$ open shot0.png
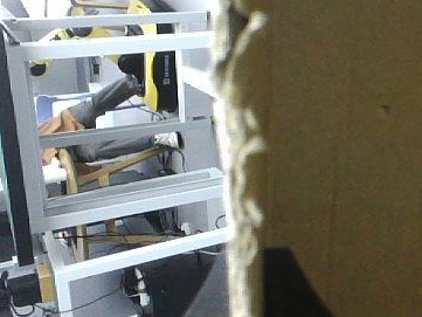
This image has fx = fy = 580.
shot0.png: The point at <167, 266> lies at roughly 7 feet from the camera.
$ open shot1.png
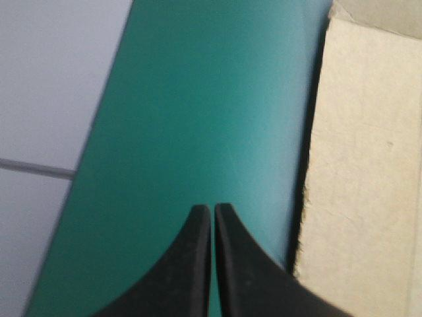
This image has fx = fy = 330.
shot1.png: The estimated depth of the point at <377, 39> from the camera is 1 foot.
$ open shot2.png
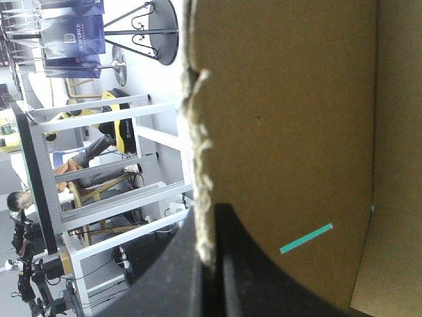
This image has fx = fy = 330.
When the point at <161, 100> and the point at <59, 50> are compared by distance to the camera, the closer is the point at <59, 50>.
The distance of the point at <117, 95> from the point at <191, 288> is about 12 feet.
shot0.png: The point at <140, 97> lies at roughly 12 feet from the camera.
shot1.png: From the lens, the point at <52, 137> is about 1 foot away.
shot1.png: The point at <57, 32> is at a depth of 1 foot.
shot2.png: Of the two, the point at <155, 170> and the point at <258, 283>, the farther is the point at <155, 170>.
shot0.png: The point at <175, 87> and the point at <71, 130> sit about 3 feet from each other.
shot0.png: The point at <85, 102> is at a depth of 12 feet.
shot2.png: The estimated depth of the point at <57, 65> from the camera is 7 feet.
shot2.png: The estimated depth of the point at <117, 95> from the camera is 11 feet.
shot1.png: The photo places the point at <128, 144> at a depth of 1 foot.
